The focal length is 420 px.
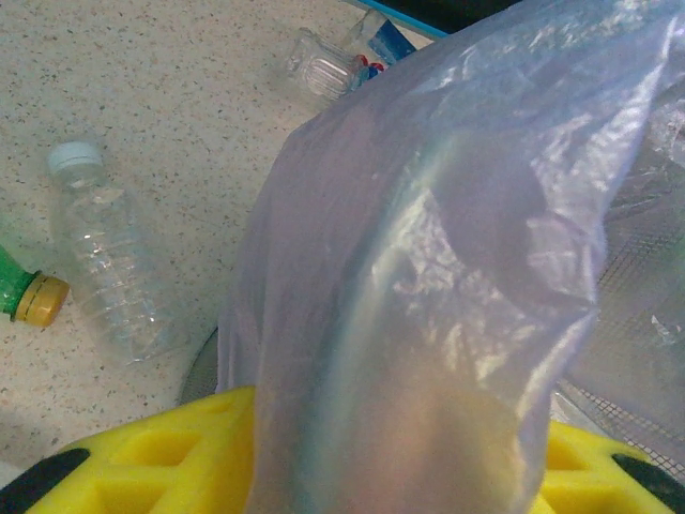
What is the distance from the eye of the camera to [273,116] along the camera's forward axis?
39.2cm

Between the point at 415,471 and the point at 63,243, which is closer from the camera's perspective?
the point at 415,471

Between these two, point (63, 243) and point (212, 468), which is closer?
point (212, 468)

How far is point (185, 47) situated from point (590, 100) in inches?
15.16

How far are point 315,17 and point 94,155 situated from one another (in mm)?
285

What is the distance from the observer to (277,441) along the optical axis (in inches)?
2.26

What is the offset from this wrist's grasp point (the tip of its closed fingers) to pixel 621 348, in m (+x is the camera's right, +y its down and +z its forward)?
(0.146, 0.015, 0.125)

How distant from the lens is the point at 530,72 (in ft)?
0.212

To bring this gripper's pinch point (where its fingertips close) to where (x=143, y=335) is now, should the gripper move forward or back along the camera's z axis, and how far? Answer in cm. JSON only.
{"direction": "forward", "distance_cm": 20.4}

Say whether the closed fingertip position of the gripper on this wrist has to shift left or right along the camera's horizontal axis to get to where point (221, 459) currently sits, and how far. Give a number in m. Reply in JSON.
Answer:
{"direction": "left", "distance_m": 0.020}

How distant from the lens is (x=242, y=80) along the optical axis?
385 mm

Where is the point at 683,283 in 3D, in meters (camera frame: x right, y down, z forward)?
(0.157, 0.012, 0.189)

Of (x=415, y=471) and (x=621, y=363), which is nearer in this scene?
(x=415, y=471)

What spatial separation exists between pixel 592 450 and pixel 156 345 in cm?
29.4

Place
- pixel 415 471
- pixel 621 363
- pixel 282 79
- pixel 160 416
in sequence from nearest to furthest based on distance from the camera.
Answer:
1. pixel 415 471
2. pixel 160 416
3. pixel 621 363
4. pixel 282 79

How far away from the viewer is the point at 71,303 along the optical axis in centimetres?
28.0

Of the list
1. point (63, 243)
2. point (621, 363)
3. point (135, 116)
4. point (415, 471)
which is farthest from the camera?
point (135, 116)

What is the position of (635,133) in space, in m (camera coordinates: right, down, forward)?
(0.044, -0.019, 0.062)

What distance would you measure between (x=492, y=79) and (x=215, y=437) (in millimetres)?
72

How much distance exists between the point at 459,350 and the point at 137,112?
0.355m

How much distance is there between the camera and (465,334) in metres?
0.054

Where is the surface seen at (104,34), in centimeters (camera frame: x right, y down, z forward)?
(-19.3, -17.9, 33.4)

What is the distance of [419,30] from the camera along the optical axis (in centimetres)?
53.4

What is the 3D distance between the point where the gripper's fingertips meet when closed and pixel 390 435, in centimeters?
4.2

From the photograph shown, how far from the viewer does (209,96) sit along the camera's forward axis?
1.197ft

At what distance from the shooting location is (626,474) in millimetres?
57

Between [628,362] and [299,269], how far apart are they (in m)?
0.224
